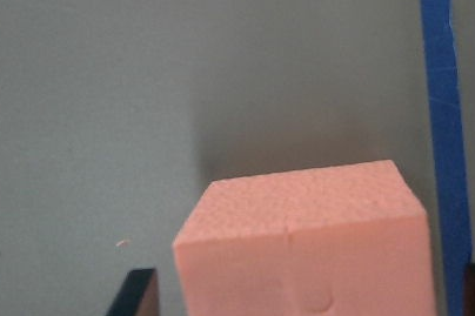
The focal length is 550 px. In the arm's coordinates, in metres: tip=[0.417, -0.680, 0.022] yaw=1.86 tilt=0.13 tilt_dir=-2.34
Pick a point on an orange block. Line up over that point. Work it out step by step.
Orange block: pixel (305, 266)
Spot straight below the gripper: (307, 283)
Offset right in the image ≈ 0.000 m
Offset up in the image ≈ 0.018 m
Image right, in the arm's axes = (cos(yaw), sin(yaw)) = (cos(1.86), sin(1.86)) = (-0.285, 0.958)
Image up, in the arm's axes = (-sin(yaw), cos(yaw)) = (-0.958, -0.285)
Move = offset right * image right + offset up * image up = 0.000 * (-0.285, 0.958) + 0.018 * (-0.958, -0.285) = (-0.017, -0.005) m
New position = tip + move = (0.417, -0.680) + (-0.017, -0.005) = (0.400, -0.685) m
Distance to move = sqrt((-0.017)^2 + (-0.005)^2) = 0.018 m
Lined up to begin with (within 0.02 m)? 0.018 < 0.02, so yes
